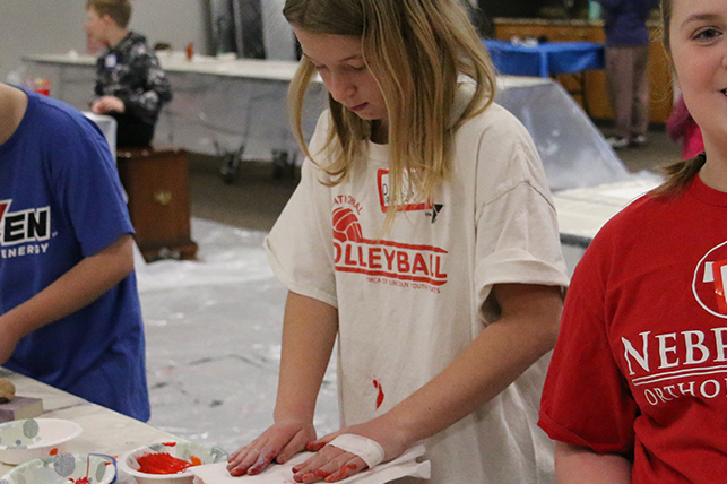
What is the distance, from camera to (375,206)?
1.63 metres

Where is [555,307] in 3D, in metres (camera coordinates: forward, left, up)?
(1.54, -0.24, -0.08)

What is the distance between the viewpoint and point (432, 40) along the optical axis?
4.90ft

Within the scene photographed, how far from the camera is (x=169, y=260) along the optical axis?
601 centimetres

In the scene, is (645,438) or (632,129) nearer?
(645,438)

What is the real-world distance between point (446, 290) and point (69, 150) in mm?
838

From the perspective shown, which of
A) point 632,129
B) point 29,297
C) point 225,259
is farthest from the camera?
point 632,129

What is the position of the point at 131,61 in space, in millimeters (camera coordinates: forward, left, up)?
(5935, 1050, 821)

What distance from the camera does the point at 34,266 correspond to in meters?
2.19

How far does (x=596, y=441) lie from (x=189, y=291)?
4.33 meters

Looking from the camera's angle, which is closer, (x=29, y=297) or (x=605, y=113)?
(x=29, y=297)

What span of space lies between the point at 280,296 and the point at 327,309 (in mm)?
3657

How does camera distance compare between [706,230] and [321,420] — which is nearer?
[706,230]

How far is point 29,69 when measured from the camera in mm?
9381

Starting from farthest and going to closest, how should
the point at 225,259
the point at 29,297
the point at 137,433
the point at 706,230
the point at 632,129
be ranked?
the point at 632,129 > the point at 225,259 > the point at 29,297 > the point at 137,433 > the point at 706,230

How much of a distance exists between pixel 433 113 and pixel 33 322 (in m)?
0.92

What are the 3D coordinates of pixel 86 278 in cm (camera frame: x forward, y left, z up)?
(214, 45, -6)

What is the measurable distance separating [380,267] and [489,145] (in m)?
0.23

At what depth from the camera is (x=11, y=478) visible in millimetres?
1654

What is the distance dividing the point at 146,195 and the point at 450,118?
181 inches

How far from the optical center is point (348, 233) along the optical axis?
5.47ft

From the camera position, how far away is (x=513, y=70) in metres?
9.04

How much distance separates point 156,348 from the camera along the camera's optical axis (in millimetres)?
4625
